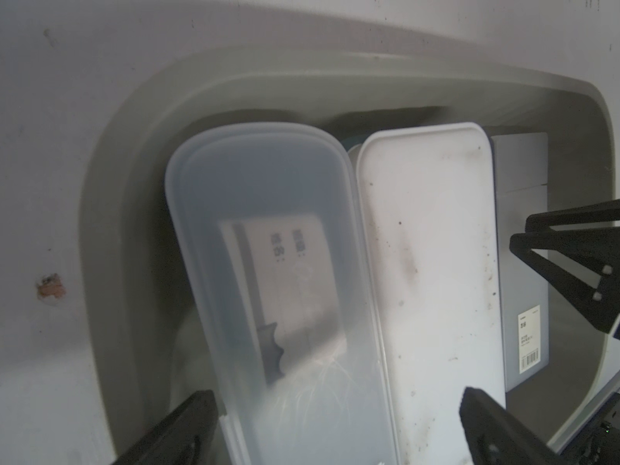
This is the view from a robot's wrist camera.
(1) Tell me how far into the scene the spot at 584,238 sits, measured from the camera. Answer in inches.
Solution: Somewhere near 6.5in.
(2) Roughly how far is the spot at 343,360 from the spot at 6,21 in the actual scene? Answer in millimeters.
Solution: Estimated: 198mm.
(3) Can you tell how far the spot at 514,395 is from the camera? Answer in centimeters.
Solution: That's 22.5cm.
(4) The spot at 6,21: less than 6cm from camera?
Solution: No.
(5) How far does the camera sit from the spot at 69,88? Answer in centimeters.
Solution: Approximately 11.8cm.
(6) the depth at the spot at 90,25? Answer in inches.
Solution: 4.7in, roughly.
